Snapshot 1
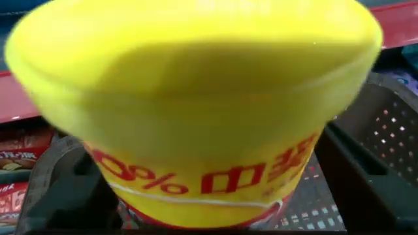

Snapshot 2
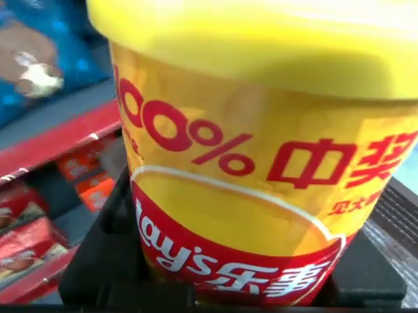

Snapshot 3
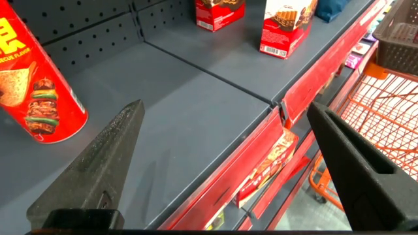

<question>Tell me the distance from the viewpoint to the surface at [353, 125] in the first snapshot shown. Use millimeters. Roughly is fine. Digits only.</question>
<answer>261</answer>
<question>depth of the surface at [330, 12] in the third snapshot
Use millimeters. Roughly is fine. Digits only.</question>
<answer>390</answer>
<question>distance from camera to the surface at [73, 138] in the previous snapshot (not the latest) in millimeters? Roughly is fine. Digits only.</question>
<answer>436</answer>
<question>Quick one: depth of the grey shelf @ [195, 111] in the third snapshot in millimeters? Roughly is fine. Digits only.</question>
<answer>267</answer>
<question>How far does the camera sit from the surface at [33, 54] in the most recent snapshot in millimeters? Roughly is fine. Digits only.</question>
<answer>190</answer>
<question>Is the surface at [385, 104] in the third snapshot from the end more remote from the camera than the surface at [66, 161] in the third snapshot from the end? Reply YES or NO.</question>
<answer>YES</answer>
